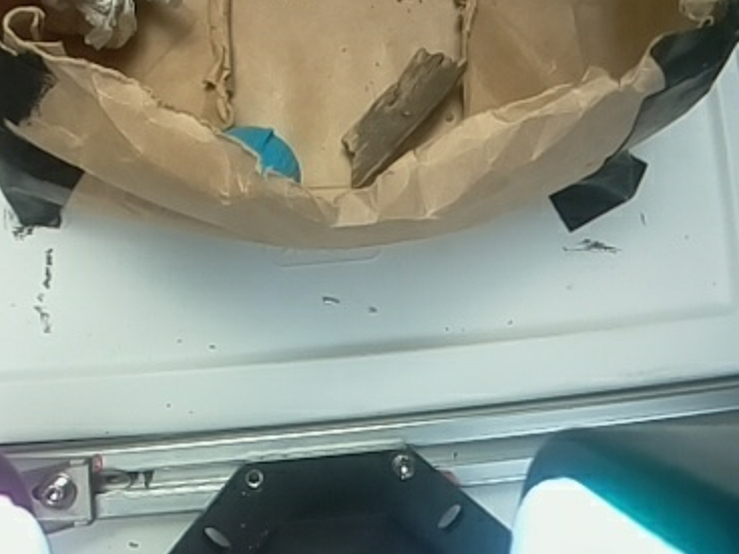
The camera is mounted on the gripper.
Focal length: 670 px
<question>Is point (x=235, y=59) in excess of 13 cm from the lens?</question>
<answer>yes</answer>
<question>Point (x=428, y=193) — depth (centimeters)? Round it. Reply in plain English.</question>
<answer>The distance between the lens and point (x=428, y=193) is 17 cm.</answer>
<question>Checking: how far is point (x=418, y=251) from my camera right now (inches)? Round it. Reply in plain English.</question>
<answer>Looking through the camera, point (x=418, y=251) is about 11 in away.</answer>
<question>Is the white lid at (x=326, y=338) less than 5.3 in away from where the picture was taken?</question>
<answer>no</answer>
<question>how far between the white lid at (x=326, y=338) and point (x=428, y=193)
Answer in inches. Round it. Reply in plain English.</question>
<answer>The real-world distance between the white lid at (x=326, y=338) and point (x=428, y=193) is approximately 5 in.</answer>
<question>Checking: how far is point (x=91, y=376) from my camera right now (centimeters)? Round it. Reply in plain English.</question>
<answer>The depth of point (x=91, y=376) is 27 cm.</answer>
